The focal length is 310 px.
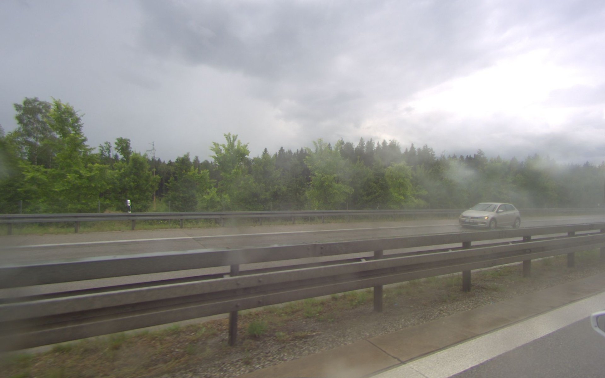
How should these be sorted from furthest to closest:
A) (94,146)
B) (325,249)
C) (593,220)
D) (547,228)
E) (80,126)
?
(94,146) → (80,126) → (593,220) → (547,228) → (325,249)

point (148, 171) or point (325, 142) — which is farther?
point (325, 142)

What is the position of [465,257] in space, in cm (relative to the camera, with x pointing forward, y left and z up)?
(471, -243, -97)

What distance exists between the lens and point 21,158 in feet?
46.7

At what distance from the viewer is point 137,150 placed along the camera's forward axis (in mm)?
16422

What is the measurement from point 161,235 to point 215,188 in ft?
22.2

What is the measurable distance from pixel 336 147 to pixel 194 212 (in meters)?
11.5

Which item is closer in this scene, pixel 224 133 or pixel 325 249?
pixel 325 249

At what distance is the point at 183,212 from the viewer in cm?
1460

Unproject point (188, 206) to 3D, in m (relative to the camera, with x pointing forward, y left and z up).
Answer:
(18.04, 6.76, -0.84)

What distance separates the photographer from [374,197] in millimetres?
24689

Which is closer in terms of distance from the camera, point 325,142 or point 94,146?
point 94,146

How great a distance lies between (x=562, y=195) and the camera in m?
41.9

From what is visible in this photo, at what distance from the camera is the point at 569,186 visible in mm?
42349

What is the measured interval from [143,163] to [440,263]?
656 inches

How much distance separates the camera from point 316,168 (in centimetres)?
2233

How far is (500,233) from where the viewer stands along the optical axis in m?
5.75

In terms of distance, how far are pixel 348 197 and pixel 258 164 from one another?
25.8 feet

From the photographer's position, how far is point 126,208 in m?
16.4

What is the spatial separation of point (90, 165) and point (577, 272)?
61.7 ft

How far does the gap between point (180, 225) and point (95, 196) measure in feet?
18.6

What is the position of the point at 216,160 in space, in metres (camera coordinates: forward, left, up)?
(19.26, 5.51, 1.85)

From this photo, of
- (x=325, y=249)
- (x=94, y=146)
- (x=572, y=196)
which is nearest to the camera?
(x=325, y=249)
